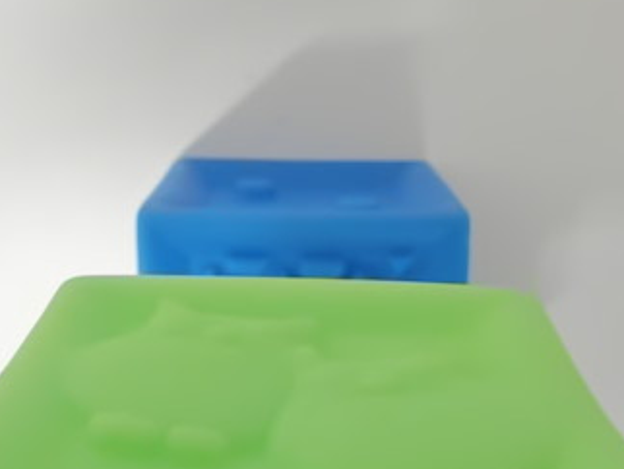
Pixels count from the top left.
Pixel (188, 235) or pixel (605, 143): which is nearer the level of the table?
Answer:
Pixel (605, 143).
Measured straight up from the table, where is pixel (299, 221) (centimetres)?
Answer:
About 4.7 cm.
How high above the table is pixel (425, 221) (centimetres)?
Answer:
About 4.7 cm.
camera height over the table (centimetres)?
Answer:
About 20.1 cm.
